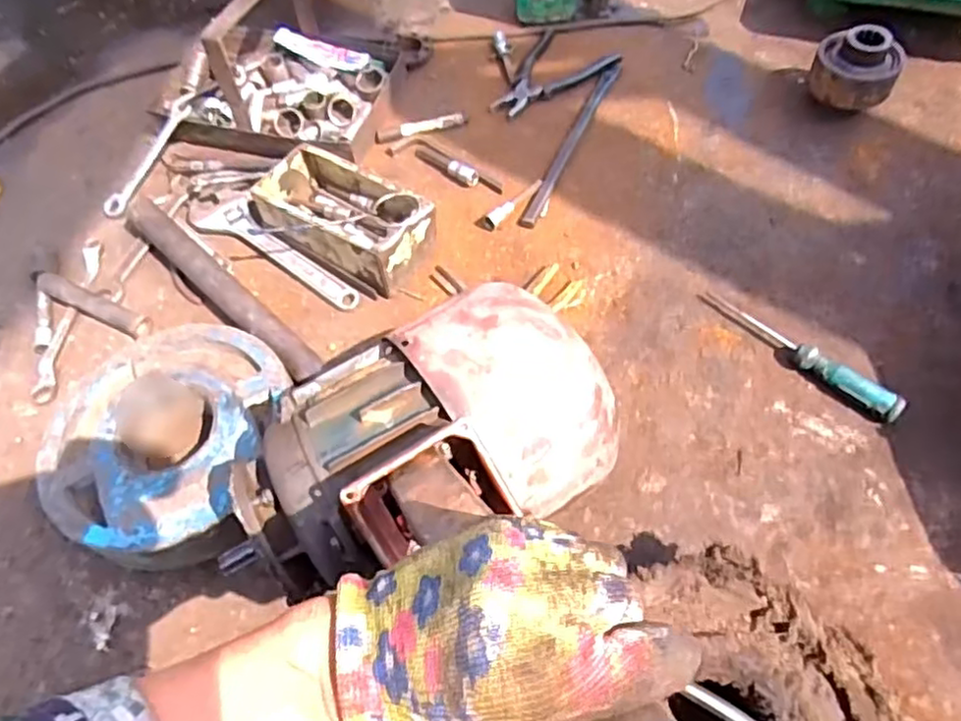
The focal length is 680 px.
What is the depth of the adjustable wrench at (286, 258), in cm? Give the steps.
Opposite edges: (193, 203), (361, 296)
Real size across the line of sight ≈ 24.0 cm
Size in pixels = √((361 − 193)² + (296 − 203)²) = 192 px
Distance = focal length × real size / size in pixels = 680 × 24.0 / 192 = 85.0 cm
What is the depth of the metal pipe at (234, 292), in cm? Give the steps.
Opposite edges: (129, 205), (313, 375)
Real size across the line of sight ≈ 29.6 cm
Size in pixels = √((313 − 129)² + (375 − 205)²) = 251 px
Distance = focal length × real size / size in pixels = 680 × 29.6 / 251 = 80.2 cm
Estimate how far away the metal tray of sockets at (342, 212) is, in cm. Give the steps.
Opposite edges: (257, 181), (416, 264)
Real size across the line of sight ≈ 21.8 cm
Size in pixels = √((416 − 257)² + (264 − 181)²) = 179 px
Distance = focal length × real size / size in pixels = 680 × 21.8 / 179 = 82.8 cm
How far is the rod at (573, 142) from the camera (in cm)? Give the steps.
Opposite edges: (616, 62), (525, 227)
Real size across the line of sight ≈ 25.4 cm
Size in pixels = √((616 − 525)² + (227 − 62)²) = 188 px
Distance = focal length × real size / size in pixels = 680 × 25.4 / 188 = 91.9 cm
